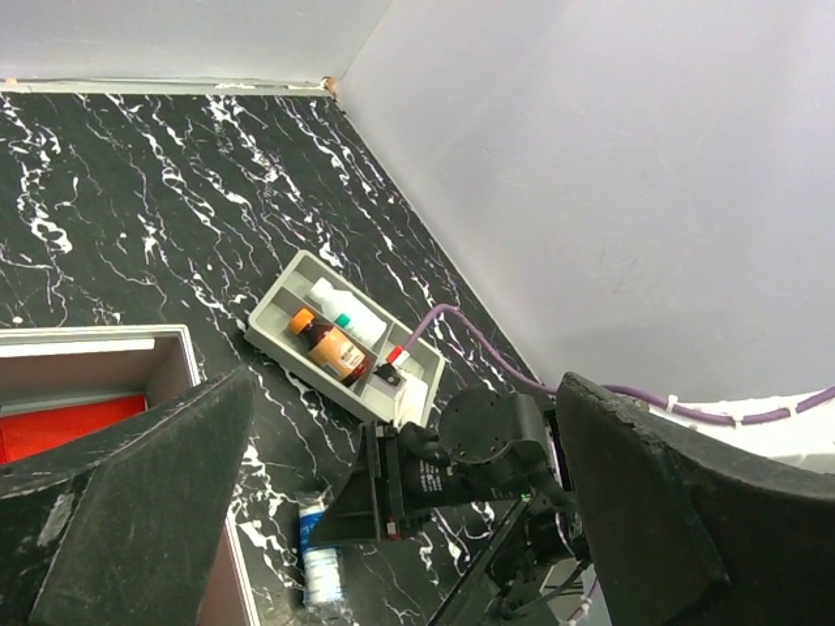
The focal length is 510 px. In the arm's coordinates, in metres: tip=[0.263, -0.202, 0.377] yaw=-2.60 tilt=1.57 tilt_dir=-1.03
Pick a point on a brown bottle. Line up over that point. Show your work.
Brown bottle: at (334, 352)
Going straight down, the gripper lands at: (107, 591)
Error right in the image ≈ 0.136 m
Error up in the image ≈ 0.250 m
Image right, in the arm's axes = (cos(yaw), sin(yaw)) = (cos(-2.60), sin(-2.60)) = (-0.857, -0.516)
Image up, in the arm's axes = (-sin(yaw), cos(yaw)) = (0.516, -0.857)
Move = error right * image right + error up * image up = 0.136 * (-0.857, -0.516) + 0.250 * (0.516, -0.857) = (0.012, -0.284) m
Target = tip + move = (0.263, -0.202) + (0.012, -0.284) = (0.275, -0.486) m
Distance to move = sqrt(0.012^2 + (-0.284)^2) = 0.284 m
Lined up before the move (within 0.02 m)? 0.284 >= 0.02, so no
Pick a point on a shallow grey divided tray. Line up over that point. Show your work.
Shallow grey divided tray: at (268, 333)
Going straight down, the gripper lands at: (107, 591)
Error right in the image ≈ 0.070 m
Error up in the image ≈ 0.268 m
Image right, in the arm's axes = (cos(yaw), sin(yaw)) = (cos(-2.60), sin(-2.60)) = (-0.857, -0.516)
Image up, in the arm's axes = (-sin(yaw), cos(yaw)) = (0.516, -0.857)
Move = error right * image right + error up * image up = 0.070 * (-0.857, -0.516) + 0.268 * (0.516, -0.857) = (0.078, -0.266) m
Target = tip + move = (0.263, -0.202) + (0.078, -0.266) = (0.341, -0.468) m
Distance to move = sqrt(0.078^2 + (-0.266)^2) = 0.277 m
Lined up before the move (within 0.02 m)? 0.277 >= 0.02, so no
